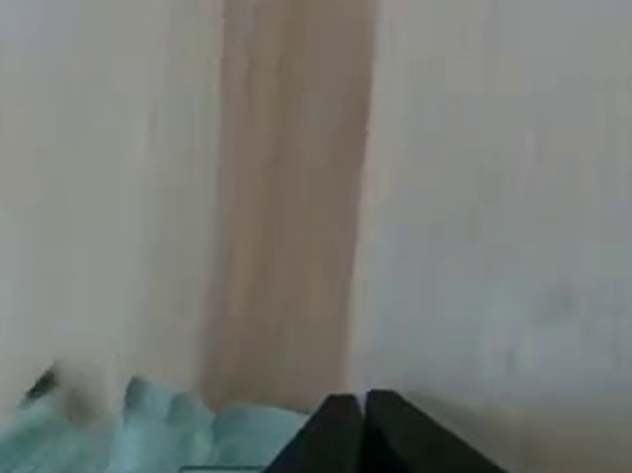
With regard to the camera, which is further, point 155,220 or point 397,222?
point 155,220

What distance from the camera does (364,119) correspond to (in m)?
0.114

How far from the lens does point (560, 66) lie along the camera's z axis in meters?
0.101

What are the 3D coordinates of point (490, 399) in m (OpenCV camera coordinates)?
(0.023, 0.022, 0.101)

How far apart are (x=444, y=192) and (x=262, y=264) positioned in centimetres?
3.2

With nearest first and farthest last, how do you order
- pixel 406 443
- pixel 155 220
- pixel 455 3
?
pixel 406 443 → pixel 455 3 → pixel 155 220

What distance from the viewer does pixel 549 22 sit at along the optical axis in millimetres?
102

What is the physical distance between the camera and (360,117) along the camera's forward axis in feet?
0.377

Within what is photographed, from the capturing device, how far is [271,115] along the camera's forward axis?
0.404 feet

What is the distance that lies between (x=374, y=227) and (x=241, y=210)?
0.080ft

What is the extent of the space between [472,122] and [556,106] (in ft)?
0.037

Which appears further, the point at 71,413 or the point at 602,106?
the point at 71,413

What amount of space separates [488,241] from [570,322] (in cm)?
1.5

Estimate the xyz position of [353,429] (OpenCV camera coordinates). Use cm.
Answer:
(0.4, 2.3, 9.0)

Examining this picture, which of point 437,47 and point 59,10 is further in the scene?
point 59,10

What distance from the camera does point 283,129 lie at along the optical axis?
0.122 metres

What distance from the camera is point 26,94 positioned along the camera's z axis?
15.3cm

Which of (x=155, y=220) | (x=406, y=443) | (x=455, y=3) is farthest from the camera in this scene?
(x=155, y=220)

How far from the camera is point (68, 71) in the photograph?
14.8 cm

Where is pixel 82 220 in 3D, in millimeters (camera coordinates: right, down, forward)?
(-44, -3, 142)

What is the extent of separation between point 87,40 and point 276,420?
8.2cm

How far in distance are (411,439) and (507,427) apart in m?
0.019

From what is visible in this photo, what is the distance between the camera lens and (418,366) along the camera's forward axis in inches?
4.17
